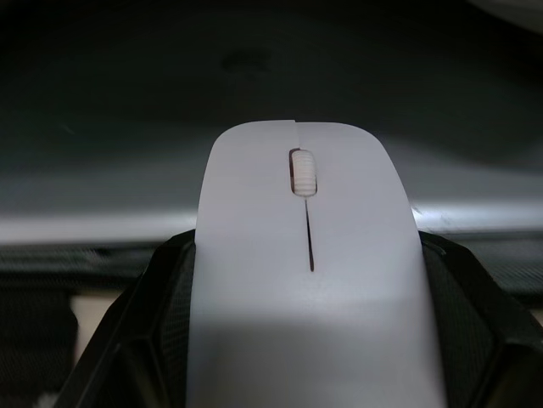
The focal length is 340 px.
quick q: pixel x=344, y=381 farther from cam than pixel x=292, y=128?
Nope
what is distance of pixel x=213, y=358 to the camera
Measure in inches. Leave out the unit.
2.8
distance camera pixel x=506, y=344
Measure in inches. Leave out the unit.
2.2
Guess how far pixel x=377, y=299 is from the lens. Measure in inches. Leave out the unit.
3.0
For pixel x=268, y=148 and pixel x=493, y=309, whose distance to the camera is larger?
pixel x=268, y=148
